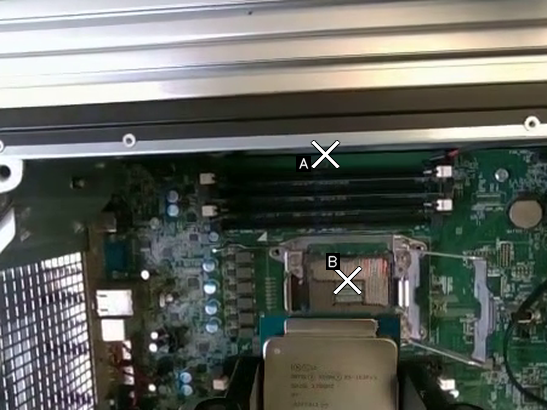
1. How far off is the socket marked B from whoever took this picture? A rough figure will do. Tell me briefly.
31cm.
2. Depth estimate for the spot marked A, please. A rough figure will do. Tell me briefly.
32cm, roughly.
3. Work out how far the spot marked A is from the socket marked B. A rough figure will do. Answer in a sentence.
My estimate is 8cm.
